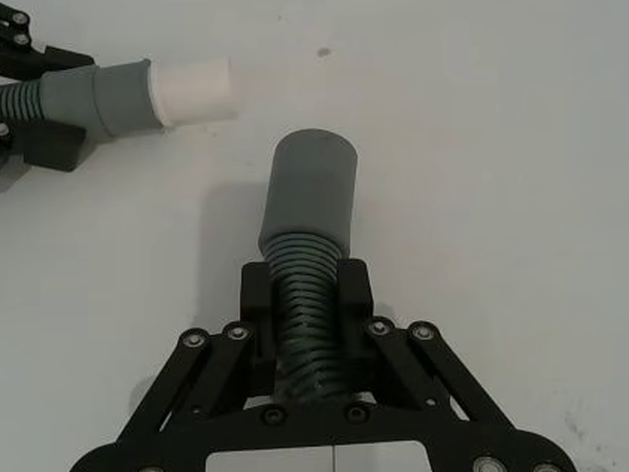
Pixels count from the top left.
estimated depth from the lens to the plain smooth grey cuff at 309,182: 6.8in
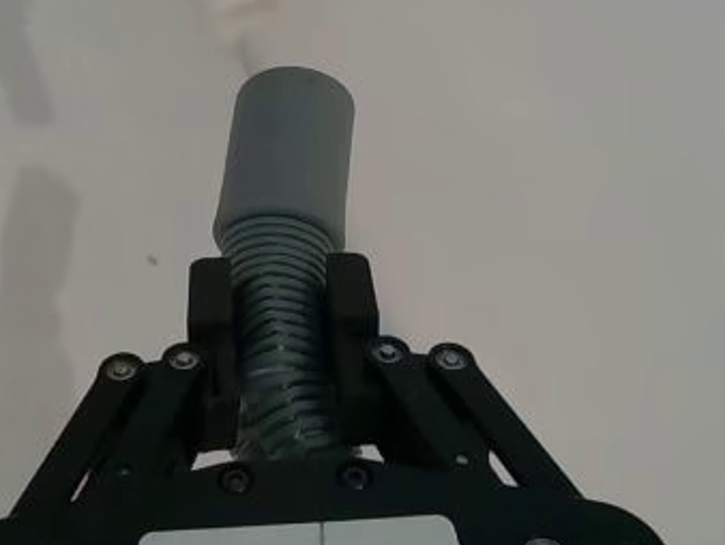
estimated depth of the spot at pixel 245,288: 6.4in
